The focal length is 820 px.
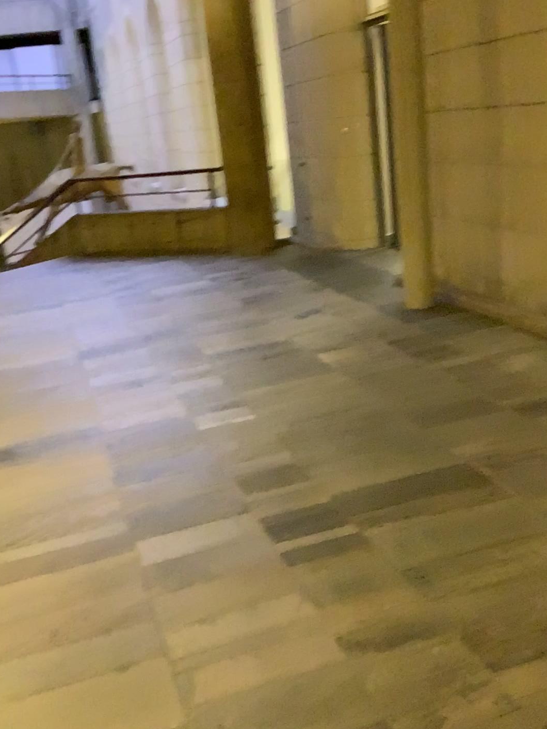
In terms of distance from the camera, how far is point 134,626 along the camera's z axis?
8.16 ft

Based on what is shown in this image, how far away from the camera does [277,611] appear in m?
2.48

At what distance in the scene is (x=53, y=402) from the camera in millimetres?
4665

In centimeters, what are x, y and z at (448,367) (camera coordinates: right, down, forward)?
(94, 2, 444)

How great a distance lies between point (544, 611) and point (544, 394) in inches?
69.2

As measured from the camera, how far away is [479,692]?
203 cm

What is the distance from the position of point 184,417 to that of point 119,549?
132 centimetres

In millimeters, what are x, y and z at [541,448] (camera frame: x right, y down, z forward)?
(1093, 344, 3353)

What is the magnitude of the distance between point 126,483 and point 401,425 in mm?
1260

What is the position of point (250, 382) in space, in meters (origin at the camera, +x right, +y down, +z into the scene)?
(-0.13, 0.10, 4.59)

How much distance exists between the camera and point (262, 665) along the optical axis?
224 cm

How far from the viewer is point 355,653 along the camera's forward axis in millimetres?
2239

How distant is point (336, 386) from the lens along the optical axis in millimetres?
4368

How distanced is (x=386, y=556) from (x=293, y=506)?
0.54 meters

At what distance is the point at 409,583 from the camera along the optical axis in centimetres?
254

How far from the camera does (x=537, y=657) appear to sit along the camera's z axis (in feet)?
6.99
